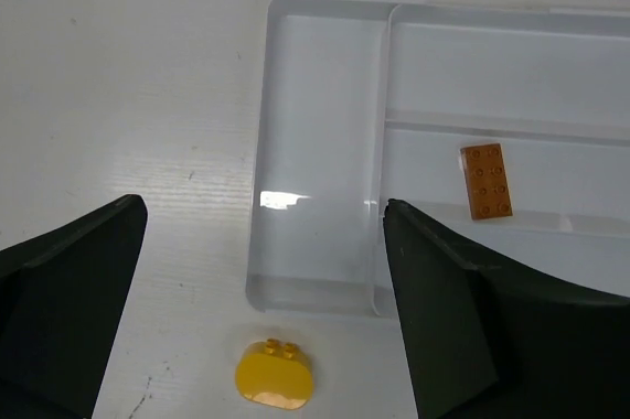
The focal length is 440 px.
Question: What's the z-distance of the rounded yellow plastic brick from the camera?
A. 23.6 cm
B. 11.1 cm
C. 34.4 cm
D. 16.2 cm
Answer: C

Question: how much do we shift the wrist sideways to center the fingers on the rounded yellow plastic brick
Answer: right by 0.3 cm

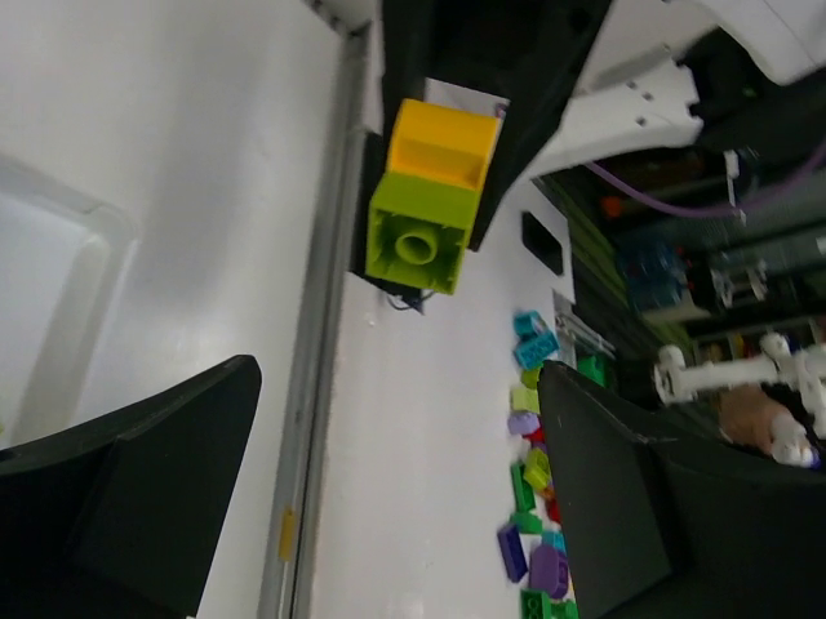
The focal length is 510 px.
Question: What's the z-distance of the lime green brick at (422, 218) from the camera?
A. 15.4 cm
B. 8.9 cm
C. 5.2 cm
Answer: A

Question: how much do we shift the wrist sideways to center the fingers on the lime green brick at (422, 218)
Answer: right by 0.9 cm

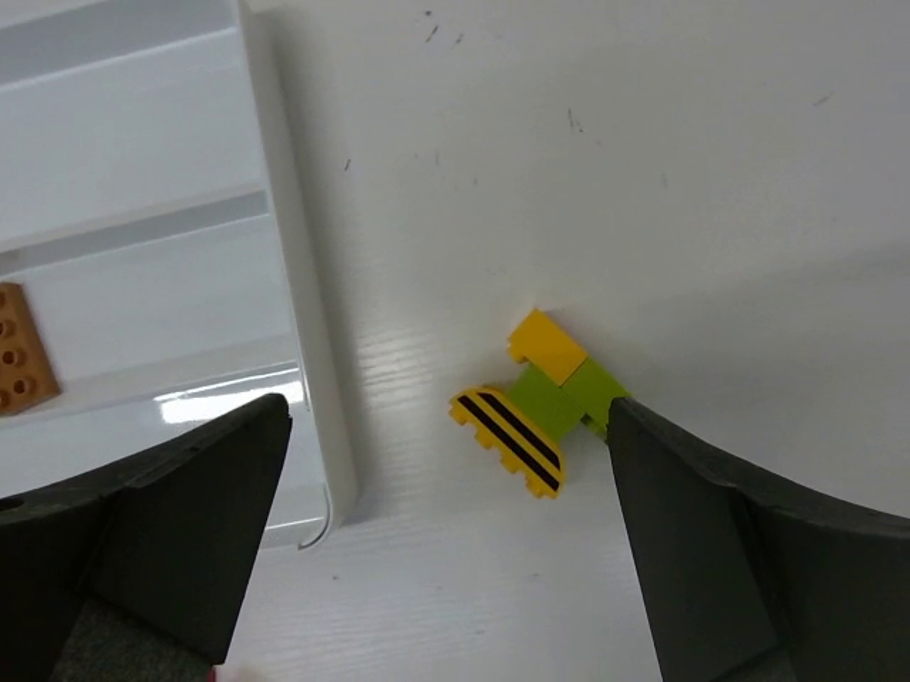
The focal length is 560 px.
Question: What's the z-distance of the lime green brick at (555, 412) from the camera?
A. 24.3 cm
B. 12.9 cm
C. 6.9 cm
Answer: A

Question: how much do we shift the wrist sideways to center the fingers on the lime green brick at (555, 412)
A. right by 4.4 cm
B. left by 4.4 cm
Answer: A

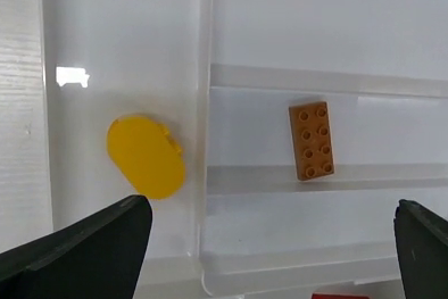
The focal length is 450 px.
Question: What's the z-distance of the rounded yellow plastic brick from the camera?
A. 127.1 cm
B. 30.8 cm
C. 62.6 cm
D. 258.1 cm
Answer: B

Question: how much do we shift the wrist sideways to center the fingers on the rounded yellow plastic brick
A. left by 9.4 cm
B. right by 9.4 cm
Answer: A

